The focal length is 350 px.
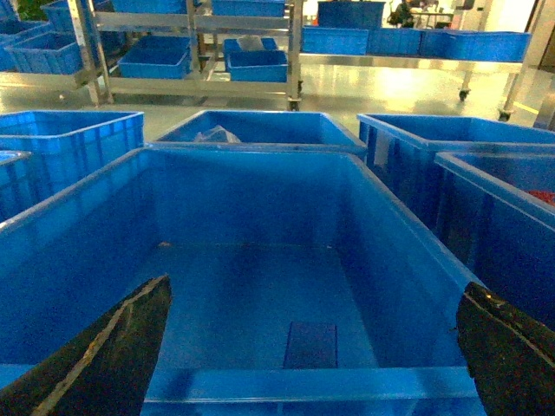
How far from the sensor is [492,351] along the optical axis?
86 mm

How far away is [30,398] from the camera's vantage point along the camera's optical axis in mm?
62

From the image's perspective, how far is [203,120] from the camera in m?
0.892

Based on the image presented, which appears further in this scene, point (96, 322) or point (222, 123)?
point (222, 123)

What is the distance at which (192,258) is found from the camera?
1.712ft

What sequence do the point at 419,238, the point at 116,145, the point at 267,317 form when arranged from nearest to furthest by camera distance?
1. the point at 419,238
2. the point at 267,317
3. the point at 116,145

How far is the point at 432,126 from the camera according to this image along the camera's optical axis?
38.63 inches

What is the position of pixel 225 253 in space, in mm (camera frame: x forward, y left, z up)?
(535, 91, -57)

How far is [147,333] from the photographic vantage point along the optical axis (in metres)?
0.090

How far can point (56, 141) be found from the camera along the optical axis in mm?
584

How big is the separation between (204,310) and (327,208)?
9.29 inches

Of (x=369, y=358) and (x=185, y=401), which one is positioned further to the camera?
(x=369, y=358)

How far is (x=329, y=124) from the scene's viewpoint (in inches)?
32.70

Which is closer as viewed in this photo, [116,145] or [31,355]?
[31,355]

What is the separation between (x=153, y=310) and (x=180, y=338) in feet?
1.046

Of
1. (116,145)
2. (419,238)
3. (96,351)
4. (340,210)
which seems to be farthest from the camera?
(116,145)

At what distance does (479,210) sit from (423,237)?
0.209m

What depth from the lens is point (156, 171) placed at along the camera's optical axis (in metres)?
0.521

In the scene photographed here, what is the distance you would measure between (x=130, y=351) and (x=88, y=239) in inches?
12.50

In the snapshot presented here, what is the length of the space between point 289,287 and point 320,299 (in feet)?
0.152

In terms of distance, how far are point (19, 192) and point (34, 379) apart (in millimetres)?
498

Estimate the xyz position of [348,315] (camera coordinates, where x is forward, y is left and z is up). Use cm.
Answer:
(41.2, -7.3, -11.6)

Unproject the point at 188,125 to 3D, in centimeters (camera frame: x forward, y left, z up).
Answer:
(76.1, 21.1, 19.8)
